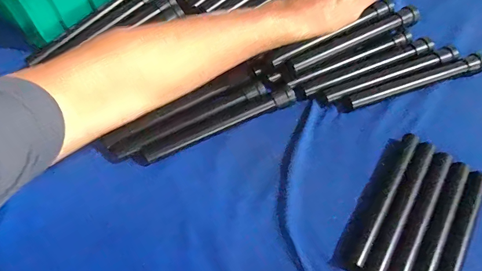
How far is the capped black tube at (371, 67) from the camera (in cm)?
56.8
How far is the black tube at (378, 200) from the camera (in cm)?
45.5
